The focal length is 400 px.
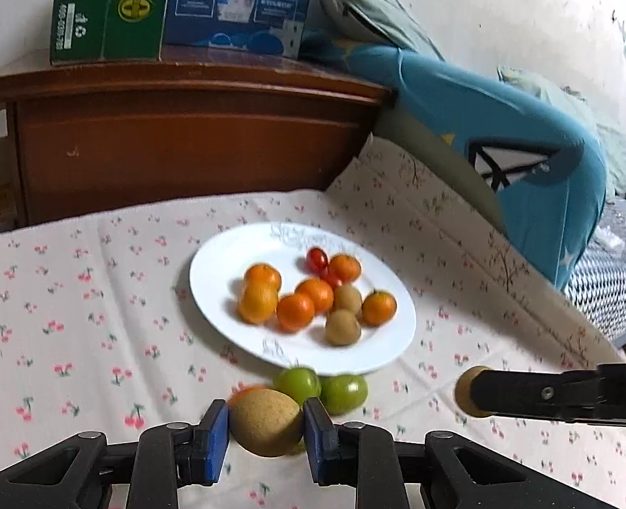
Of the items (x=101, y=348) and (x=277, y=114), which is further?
(x=277, y=114)

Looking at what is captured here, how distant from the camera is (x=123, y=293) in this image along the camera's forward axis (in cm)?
30.6

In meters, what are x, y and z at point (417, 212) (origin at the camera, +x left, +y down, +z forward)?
(-0.125, -0.052, 0.472)

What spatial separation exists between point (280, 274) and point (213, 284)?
0.057 m

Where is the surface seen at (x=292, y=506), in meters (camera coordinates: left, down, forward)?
(0.009, 0.140, 0.194)

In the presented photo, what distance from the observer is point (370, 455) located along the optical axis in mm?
86

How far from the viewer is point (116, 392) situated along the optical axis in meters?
0.228

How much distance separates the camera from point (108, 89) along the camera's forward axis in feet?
1.118

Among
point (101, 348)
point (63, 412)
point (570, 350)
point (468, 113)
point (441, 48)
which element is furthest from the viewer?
point (441, 48)

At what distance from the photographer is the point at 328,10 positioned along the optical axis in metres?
0.564

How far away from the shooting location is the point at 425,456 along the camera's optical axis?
9.0cm

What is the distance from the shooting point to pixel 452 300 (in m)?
0.421

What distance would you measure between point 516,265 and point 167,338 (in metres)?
0.338

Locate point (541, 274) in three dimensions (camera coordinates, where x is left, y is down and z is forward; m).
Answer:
(-0.232, 0.012, 0.362)

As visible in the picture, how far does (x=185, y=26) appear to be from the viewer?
0.573 meters

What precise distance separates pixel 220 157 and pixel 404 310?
10.84 inches

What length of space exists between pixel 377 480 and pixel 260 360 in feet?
0.721

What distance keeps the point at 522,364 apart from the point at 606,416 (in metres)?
0.276

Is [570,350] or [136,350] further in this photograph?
[570,350]

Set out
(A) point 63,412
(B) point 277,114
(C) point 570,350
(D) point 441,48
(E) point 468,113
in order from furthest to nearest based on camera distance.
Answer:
(D) point 441,48 → (B) point 277,114 → (E) point 468,113 → (C) point 570,350 → (A) point 63,412

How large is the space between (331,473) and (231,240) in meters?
0.311

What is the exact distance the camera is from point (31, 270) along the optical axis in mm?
298

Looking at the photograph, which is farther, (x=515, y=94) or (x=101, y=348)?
(x=515, y=94)
